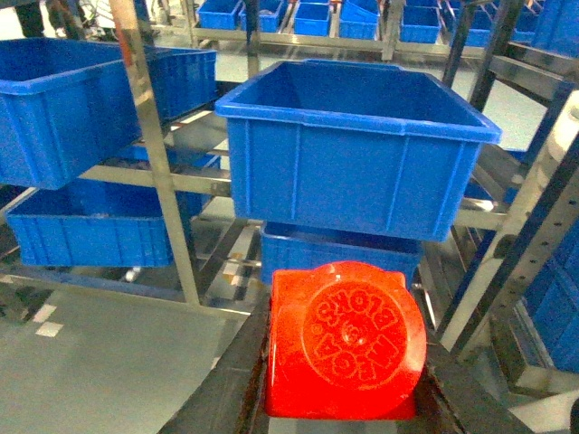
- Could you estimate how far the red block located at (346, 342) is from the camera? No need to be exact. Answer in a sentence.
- From where the picture was taken, the red block located at (346, 342) is about 7 cm away.
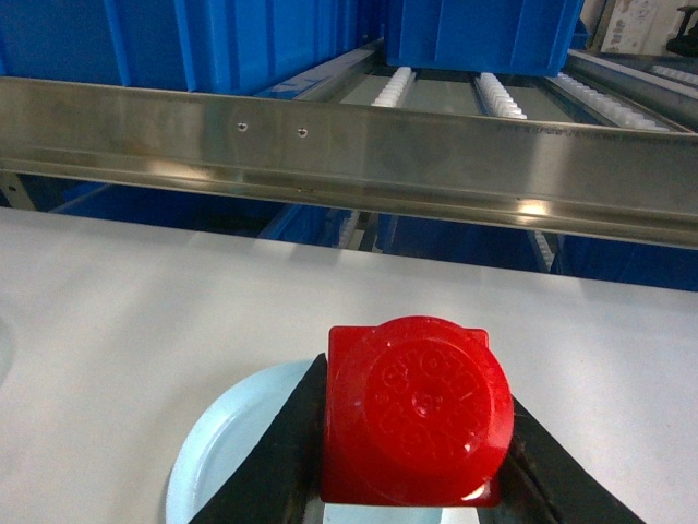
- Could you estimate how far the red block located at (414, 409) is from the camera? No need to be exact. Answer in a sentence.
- From where the picture was taken, the red block located at (414, 409) is about 7 cm away.
